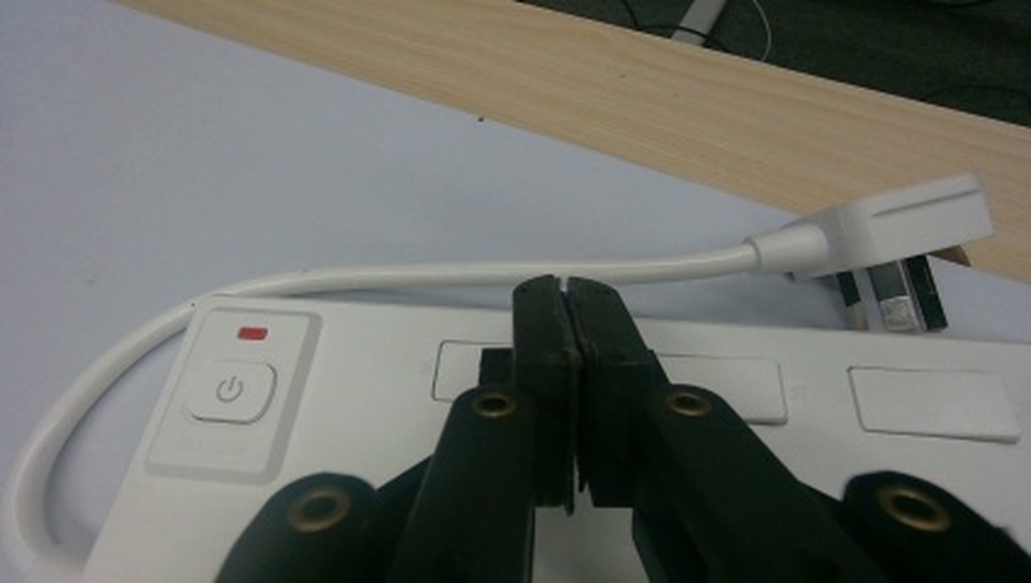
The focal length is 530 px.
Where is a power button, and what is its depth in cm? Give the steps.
Location: (229, 385)
Edge pixels: (228, 420), (232, 362)
Apparent size = √((232 - 228)² + (420 - 362)²) = 58 px
True size ≈ 1.3 cm
Distance from the camera = focal length × true size / apparent size = 530 × 1.3 / 58 = 11.9 cm
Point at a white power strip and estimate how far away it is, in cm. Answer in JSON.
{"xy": [312, 387], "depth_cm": 11.5}
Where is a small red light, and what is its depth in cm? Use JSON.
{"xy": [249, 334], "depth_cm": 12.1}
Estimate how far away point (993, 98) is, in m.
1.088
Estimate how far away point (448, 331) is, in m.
0.120
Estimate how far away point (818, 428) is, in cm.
10.5
